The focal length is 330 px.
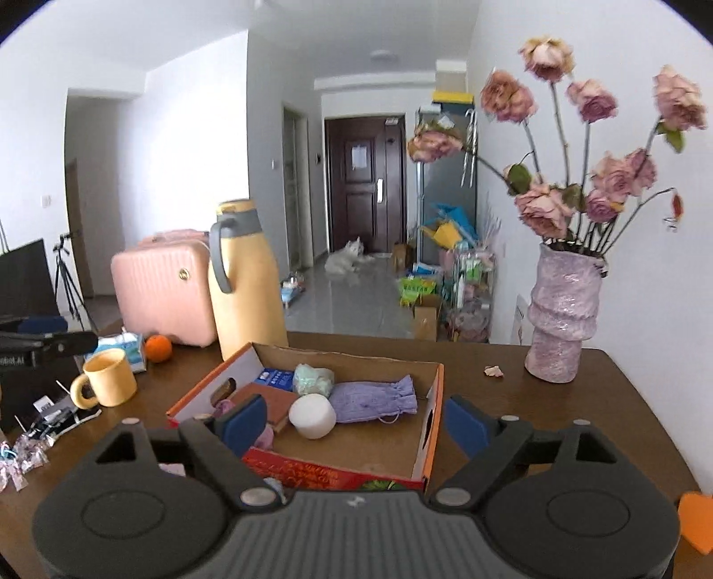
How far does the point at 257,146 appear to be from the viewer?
2.672 metres

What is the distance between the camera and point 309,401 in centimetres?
44.7

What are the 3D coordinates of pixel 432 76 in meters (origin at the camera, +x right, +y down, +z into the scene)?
(0.980, -3.197, 3.428)

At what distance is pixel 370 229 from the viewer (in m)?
4.762

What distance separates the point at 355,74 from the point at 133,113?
2859 millimetres

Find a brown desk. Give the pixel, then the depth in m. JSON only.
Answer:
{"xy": [556, 401], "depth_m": 0.482}

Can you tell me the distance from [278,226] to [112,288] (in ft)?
7.869

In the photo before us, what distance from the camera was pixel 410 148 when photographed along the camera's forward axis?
0.393 meters

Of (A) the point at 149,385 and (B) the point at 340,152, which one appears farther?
(B) the point at 340,152

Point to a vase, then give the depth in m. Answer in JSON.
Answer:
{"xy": [559, 321], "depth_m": 0.483}

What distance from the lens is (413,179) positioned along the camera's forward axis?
436.7cm

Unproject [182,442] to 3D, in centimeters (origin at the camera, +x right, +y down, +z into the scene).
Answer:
(-5.1, 3.6, 8.3)

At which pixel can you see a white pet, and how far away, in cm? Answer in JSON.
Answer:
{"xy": [345, 258], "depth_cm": 421.9}

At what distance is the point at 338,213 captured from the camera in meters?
4.775

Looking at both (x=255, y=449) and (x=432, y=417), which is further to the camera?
(x=432, y=417)

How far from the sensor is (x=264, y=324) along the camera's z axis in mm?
599

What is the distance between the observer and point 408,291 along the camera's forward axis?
285.7 cm

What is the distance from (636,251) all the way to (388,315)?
2.366 metres

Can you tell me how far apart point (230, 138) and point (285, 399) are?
2826 mm

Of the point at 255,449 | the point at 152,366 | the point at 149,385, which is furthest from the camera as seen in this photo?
the point at 152,366
